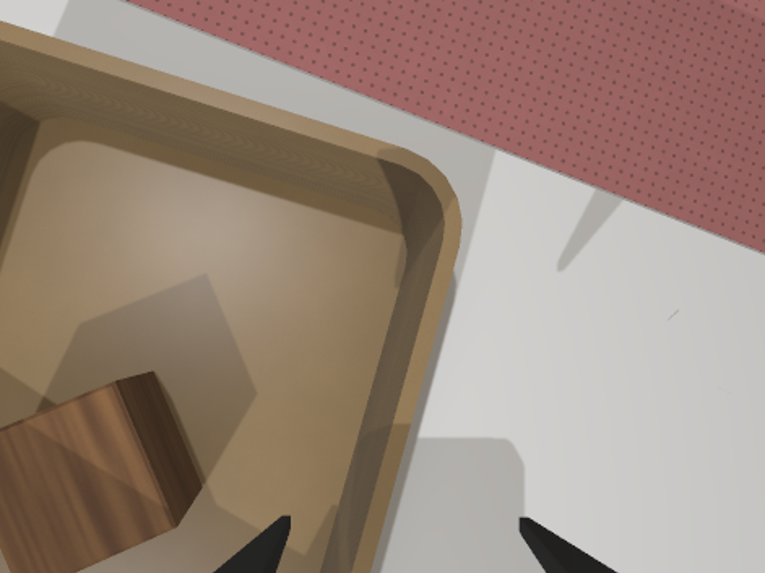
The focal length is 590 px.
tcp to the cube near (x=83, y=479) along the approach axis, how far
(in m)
~0.032 m
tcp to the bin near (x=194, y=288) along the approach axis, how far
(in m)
~0.090 m
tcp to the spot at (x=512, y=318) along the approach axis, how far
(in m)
~0.108 m
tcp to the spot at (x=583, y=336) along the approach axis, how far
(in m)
~0.112 m
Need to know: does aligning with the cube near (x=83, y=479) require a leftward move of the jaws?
yes
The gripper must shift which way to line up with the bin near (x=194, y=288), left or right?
left
